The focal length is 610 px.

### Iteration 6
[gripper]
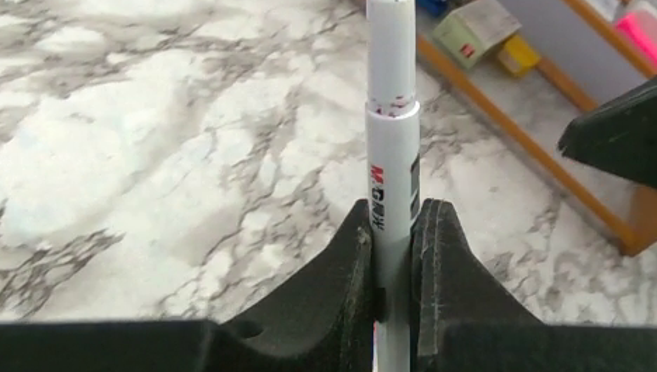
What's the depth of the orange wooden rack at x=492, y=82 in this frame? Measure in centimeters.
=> 64.4 centimetres
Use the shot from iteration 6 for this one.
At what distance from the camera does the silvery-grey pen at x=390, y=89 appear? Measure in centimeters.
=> 10.4 centimetres

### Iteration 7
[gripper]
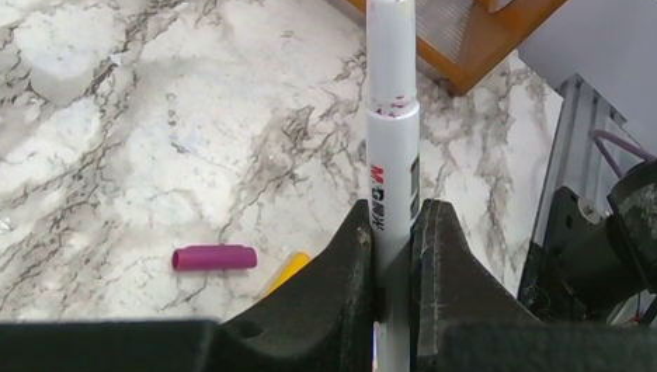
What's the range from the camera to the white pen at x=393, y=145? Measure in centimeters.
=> 10.9 centimetres

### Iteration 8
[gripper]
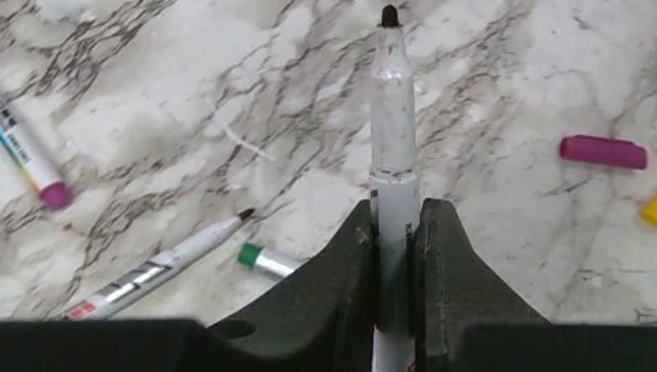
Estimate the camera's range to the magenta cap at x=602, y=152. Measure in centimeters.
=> 27.1 centimetres
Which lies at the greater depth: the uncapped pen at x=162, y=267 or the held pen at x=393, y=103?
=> the uncapped pen
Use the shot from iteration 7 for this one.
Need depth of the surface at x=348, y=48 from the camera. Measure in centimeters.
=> 49.8 centimetres

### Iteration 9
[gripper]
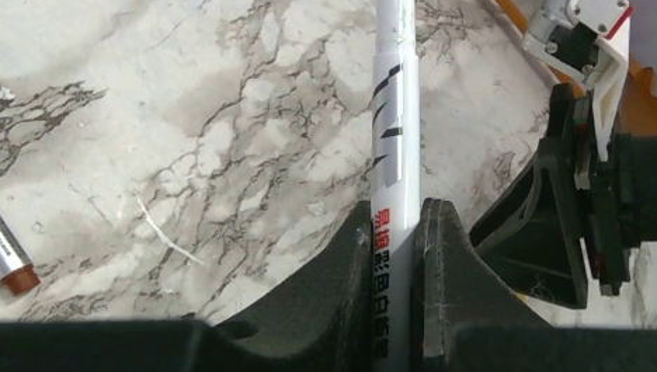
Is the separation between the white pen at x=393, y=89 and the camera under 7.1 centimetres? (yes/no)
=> no
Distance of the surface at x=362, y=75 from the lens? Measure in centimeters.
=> 39.5 centimetres

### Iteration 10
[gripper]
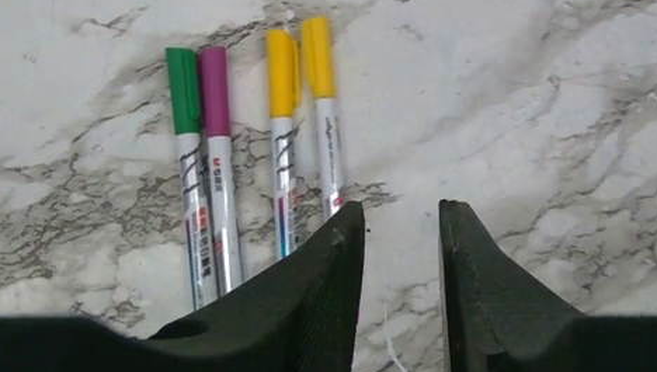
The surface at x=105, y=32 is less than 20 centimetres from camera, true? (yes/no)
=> no
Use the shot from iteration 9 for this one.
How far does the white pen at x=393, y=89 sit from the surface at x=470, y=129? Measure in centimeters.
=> 33.5 centimetres
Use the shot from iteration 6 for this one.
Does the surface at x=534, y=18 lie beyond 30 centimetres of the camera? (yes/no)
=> yes
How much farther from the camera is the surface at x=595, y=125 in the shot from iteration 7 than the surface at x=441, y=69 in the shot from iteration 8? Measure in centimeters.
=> 37.6 centimetres
